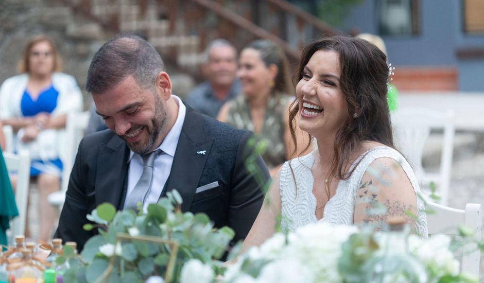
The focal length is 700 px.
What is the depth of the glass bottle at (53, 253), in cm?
200.6
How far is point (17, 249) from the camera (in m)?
2.092
